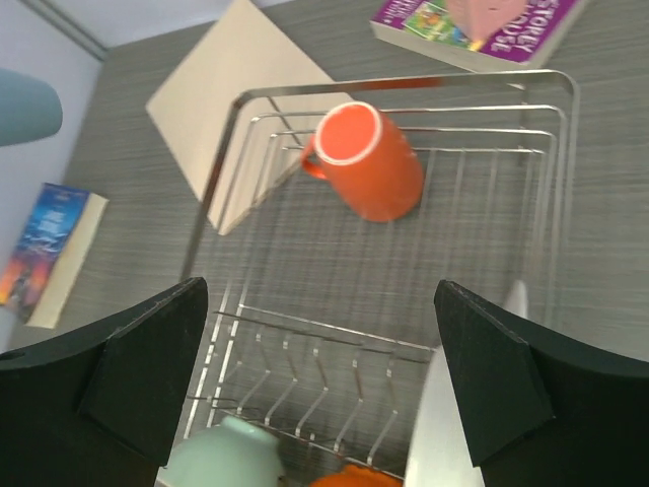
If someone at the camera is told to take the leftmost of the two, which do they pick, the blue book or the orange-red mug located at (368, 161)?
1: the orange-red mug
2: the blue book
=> 2
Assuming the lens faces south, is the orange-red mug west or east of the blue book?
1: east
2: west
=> 2
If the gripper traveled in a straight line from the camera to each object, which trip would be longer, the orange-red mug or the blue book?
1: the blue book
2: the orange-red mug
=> 1
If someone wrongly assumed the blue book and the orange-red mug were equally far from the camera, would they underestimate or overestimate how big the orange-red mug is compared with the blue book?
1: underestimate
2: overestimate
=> 2
